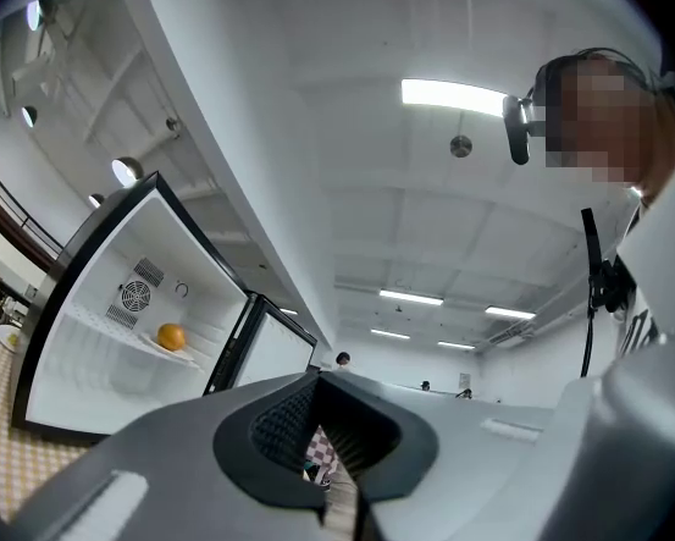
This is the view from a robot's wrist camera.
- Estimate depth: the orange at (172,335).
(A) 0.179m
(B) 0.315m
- (B)
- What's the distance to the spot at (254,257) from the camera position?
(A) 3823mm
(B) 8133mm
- (A)
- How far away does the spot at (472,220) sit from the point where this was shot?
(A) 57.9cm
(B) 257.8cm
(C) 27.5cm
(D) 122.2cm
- (B)
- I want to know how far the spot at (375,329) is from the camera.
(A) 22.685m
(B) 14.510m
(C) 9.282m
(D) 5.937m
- (D)
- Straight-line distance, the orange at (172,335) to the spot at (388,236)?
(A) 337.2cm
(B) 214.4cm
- (A)
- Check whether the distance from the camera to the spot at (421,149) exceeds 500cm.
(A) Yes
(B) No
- (B)
